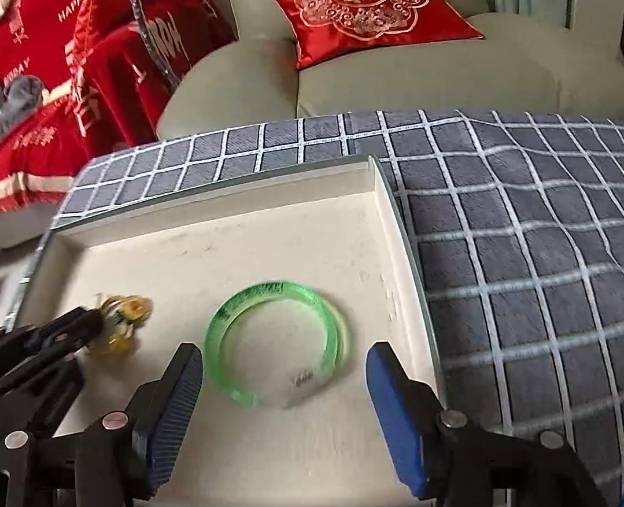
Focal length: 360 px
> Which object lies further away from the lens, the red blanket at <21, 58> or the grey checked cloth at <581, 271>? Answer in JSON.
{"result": "red blanket"}
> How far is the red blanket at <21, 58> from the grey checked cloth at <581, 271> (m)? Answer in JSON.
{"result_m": 1.804}
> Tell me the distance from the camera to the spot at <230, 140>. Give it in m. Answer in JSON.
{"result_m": 0.340}
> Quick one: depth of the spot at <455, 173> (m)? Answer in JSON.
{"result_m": 0.261}
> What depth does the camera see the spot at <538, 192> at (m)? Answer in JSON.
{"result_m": 0.234}
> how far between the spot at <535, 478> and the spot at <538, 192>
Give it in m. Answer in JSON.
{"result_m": 0.238}
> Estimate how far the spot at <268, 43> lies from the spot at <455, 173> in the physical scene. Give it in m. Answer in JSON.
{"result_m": 0.692}
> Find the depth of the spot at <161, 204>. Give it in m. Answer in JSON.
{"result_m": 0.256}
